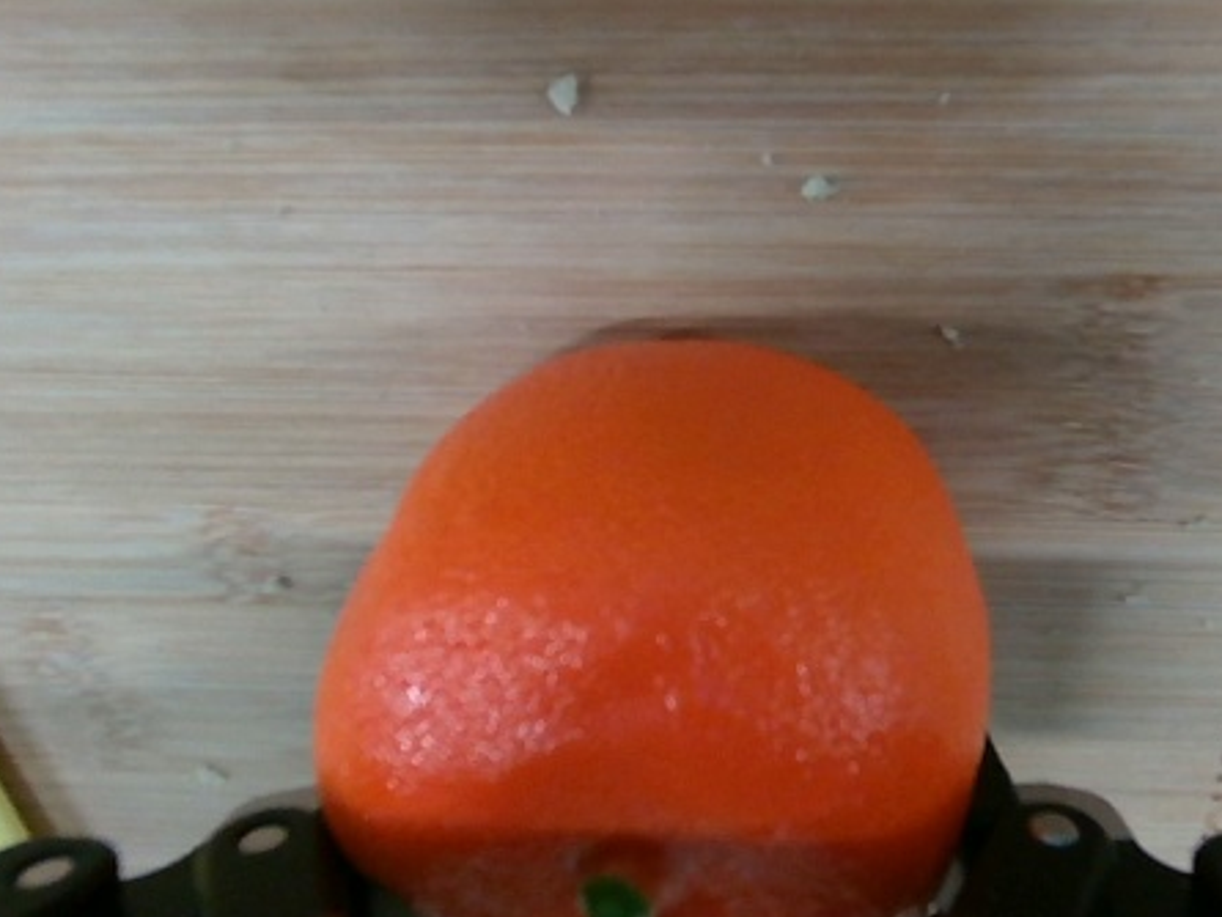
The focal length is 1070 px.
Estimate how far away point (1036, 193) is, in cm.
12.6
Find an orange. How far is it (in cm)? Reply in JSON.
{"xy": [657, 674], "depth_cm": 9.6}
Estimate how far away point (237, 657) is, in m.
0.165
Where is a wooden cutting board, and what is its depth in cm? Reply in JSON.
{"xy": [1201, 253], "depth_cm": 12.8}
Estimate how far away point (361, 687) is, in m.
0.103
